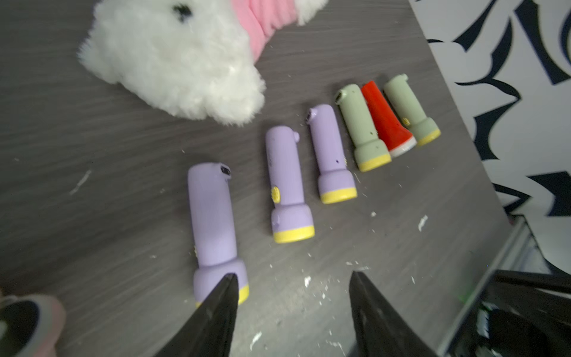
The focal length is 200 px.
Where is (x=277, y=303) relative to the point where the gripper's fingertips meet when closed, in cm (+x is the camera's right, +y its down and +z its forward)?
(-1.5, 8.5, 12.3)

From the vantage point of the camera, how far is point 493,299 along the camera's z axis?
0.340 m

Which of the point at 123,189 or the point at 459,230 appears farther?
the point at 459,230

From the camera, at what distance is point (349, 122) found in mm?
292

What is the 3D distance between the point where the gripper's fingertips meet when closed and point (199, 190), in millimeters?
121

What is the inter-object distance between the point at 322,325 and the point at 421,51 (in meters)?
0.568

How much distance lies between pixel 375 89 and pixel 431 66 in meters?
0.290

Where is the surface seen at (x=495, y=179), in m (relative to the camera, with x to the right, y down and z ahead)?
(0.541, 0.020, 0.526)

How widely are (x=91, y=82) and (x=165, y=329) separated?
0.226 meters

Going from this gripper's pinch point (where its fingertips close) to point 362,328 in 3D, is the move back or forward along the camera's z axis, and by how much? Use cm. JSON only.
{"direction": "back", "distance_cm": 1.8}

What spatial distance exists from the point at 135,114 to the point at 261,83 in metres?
0.132

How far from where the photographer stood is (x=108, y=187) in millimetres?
180

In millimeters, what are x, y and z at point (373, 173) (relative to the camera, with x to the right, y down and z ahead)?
(132, 3, 321)

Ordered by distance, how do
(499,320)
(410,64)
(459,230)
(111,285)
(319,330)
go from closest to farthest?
(111,285) → (319,330) → (499,320) → (459,230) → (410,64)

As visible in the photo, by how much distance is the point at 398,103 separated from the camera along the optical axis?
35.6cm

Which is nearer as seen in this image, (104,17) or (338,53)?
(104,17)

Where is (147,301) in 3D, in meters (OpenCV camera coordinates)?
(-0.126, 0.107, 0.174)

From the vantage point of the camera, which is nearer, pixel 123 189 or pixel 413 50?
pixel 123 189

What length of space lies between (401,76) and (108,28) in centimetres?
39.2

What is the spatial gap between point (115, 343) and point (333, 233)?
0.759 feet

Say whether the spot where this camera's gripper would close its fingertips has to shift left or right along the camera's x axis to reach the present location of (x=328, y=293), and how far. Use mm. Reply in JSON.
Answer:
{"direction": "right", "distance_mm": 46}

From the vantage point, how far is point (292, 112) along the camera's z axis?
281 mm

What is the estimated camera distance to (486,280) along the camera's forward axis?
37.9 centimetres

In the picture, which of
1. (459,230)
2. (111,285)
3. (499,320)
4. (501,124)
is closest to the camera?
(111,285)

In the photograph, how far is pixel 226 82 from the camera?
16.7 cm

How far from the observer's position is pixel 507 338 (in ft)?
0.995

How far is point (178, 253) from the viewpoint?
191 mm
